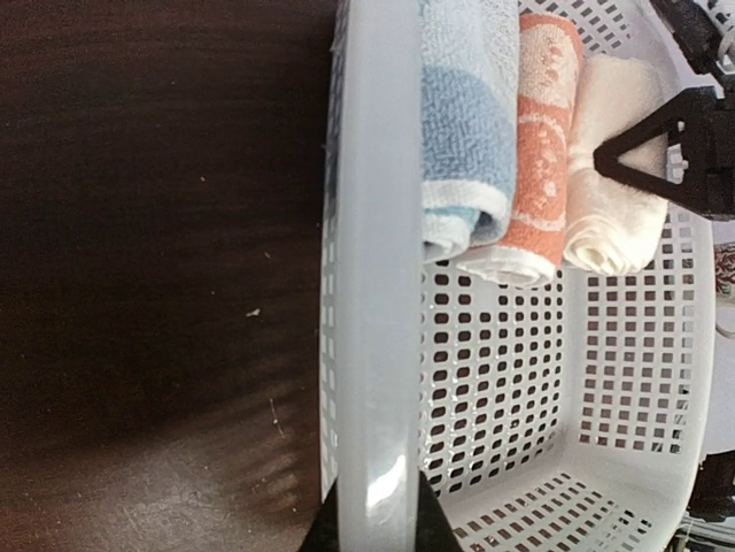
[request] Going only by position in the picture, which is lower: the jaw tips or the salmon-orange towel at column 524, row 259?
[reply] the jaw tips
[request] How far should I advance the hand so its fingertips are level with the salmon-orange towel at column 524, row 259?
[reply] 2.9 inches
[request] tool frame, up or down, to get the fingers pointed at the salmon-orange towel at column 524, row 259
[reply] up
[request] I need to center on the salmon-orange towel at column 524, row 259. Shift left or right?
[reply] right
